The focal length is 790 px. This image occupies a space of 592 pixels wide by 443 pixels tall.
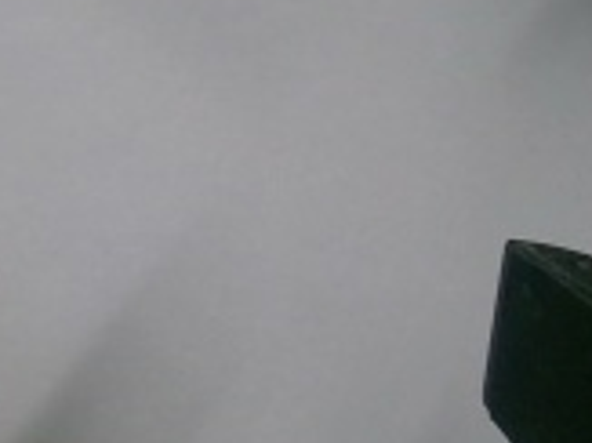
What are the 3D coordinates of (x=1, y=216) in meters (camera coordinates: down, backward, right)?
(-0.001, -0.155, -0.060)

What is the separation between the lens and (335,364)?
166 millimetres

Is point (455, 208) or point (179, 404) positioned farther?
point (455, 208)

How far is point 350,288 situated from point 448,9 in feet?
0.34

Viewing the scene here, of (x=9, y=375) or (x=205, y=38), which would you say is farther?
(x=205, y=38)

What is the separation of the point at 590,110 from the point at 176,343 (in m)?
0.15

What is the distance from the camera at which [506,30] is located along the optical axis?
248mm

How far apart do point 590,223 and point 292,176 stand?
81mm

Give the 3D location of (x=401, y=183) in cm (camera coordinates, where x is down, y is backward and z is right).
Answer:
(-0.9, -20.0, 2.5)

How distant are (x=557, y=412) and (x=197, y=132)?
11.4 cm

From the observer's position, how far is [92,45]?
0.19 metres

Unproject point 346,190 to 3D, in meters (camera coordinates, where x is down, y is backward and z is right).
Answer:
(-0.007, -0.193, 0.011)

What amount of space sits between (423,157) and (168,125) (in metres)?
0.07

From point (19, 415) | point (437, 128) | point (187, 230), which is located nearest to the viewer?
point (19, 415)

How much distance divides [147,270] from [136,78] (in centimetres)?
5.2

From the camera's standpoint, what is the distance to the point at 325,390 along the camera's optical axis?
16.2cm

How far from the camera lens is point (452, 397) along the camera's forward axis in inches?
6.78

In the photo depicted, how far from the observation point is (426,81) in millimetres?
224

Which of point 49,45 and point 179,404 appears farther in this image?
point 49,45

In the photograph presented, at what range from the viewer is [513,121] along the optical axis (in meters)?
0.23

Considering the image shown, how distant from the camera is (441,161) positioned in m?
0.21

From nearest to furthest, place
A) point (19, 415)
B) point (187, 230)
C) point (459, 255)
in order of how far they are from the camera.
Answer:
point (19, 415)
point (187, 230)
point (459, 255)

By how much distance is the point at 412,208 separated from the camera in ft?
0.65
